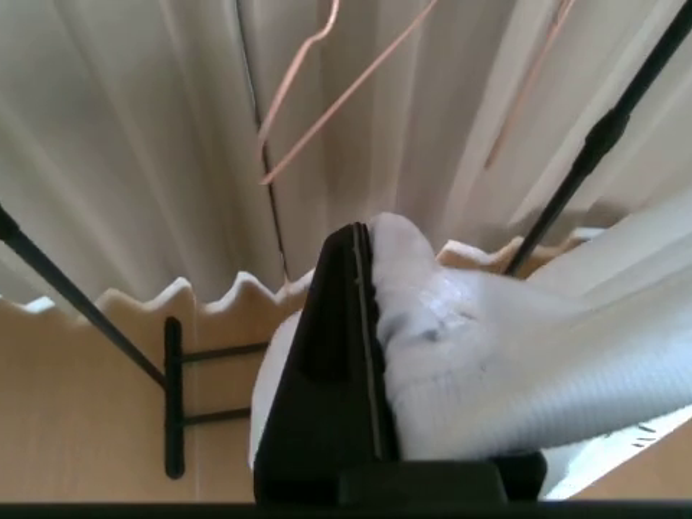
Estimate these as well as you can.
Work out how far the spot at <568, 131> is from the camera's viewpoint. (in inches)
39.2 in
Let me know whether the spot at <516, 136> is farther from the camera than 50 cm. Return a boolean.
True
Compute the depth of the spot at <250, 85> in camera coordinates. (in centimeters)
74.7 cm
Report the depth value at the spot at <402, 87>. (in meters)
0.871 m
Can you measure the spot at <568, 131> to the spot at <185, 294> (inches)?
42.2 in
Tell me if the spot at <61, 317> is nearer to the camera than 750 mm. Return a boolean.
False
